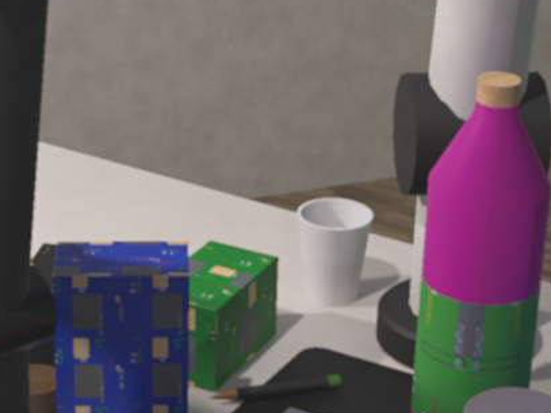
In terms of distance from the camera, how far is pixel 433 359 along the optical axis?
1206 mm

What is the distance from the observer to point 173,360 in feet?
3.978

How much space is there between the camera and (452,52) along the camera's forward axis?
127.9cm

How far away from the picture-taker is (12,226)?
3.319 feet

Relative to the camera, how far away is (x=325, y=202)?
4.938 feet
